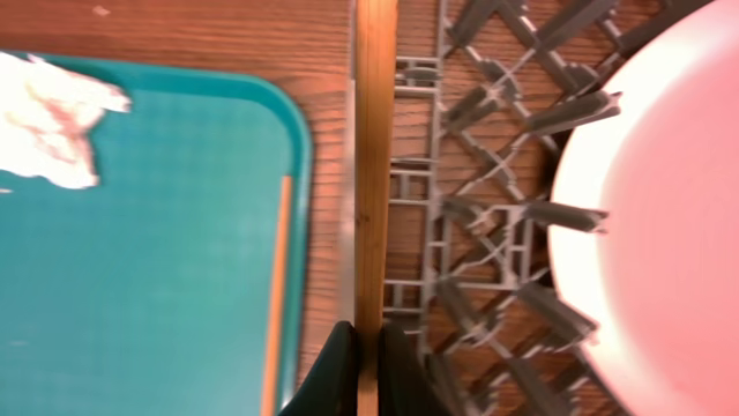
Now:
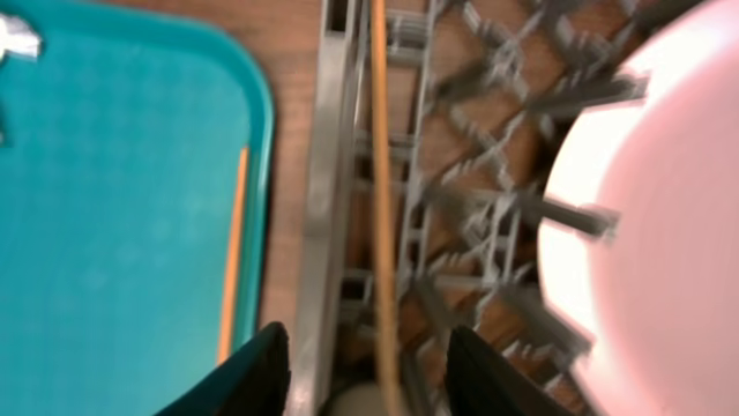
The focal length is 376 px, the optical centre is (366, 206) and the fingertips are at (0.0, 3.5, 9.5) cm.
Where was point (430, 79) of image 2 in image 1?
[442, 107]
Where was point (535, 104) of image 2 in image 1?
[535, 124]
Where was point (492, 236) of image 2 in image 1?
[507, 244]
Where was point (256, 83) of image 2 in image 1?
[296, 121]
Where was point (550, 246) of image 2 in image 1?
[560, 243]
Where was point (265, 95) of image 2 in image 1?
[303, 130]
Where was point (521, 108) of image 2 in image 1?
[524, 130]
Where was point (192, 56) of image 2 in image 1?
[244, 103]
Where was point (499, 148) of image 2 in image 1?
[506, 162]
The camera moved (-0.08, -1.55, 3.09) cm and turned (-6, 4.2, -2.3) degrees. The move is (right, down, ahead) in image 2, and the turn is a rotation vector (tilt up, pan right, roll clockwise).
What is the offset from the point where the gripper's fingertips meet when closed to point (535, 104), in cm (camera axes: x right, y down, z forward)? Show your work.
In image 1: (535, 124)
Lens distortion: small
With the camera's turn undone = (535, 124) rotated by (6, -4.2, 2.3) degrees = (511, 91)
Disparity in x = 511 - 535 = -24 px
Pixels from centre = 511 - 366 = 145 px
Depth = (focal length * move right - pixels from centre * move ahead) / disparity = (376 * (-0.08) - 145 * 3.09) / (-24) = (-30.08 - 448.05) / (-24) = -478.13 / (-24) = 19.9 cm
Right of the camera = (x - centre x) * depth / focal length = (535 - 366) * 19.9 / 376 = 8.9 cm
Down from the camera = (y - centre y) * depth / focal length = (104 - 206) * 19.9 / 376 = -5.4 cm
From the fingertips = (right, down, depth) - fingertips = (8.9, -5.4, 19.9) - (0.0, 3.5, 9.5) = (8.9, -8.9, 10.4) cm
Between the fingers? no
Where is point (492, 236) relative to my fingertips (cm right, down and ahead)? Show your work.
In image 1: (507, 244)
Lens distortion: small
With the camera's turn undone = (507, 244) rotated by (6, -4.2, 2.3) degrees = (475, 209)
Disparity in y = 209 - 236 = -27 px
Pixels from centre = 209 - 206 = 3 px
Depth = (focal length * move down - pixels from centre * move ahead) / disparity = (376 * (-1.55) - 3 * 3.09) / (-27) = (-582.8 - 9.27) / (-27) = -592.07 / (-27) = 21.9 cm
Right of the camera = (x - centre x) * depth / focal length = (492 - 366) * 21.9 / 376 = 7.3 cm
Down from the camera = (y - centre y) * depth / focal length = (236 - 206) * 21.9 / 376 = 1.7 cm
From the fingertips = (right, down, depth) - fingertips = (7.3, 1.7, 21.9) - (0.0, 3.5, 9.5) = (7.3, -1.8, 12.4) cm
Between the fingers? no
